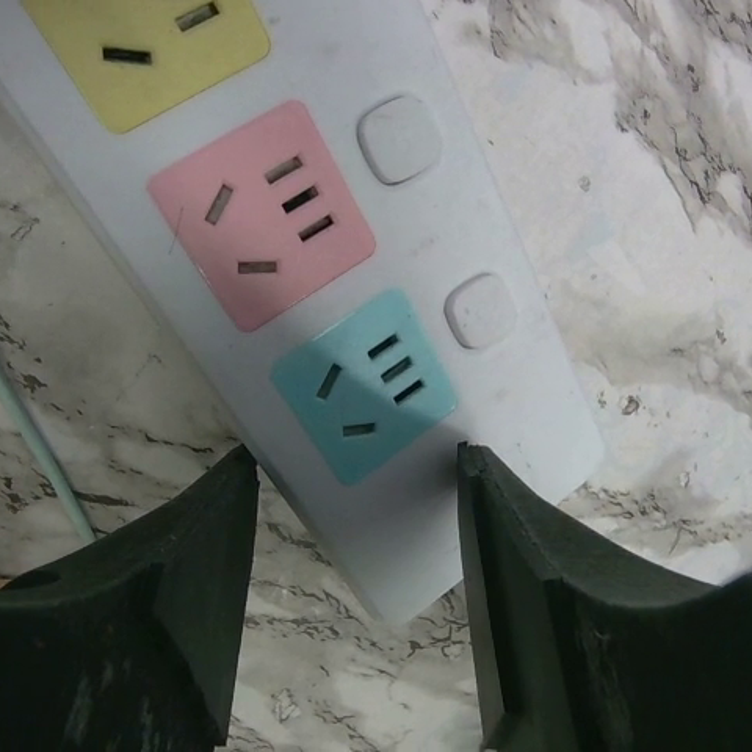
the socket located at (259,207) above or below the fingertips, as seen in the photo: Above.
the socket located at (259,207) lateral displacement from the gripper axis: Left by 1.9 centimetres.
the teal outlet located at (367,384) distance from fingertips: 2.5 centimetres.
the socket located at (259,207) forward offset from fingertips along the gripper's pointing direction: 1.8 centimetres.
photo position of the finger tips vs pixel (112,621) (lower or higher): Higher.
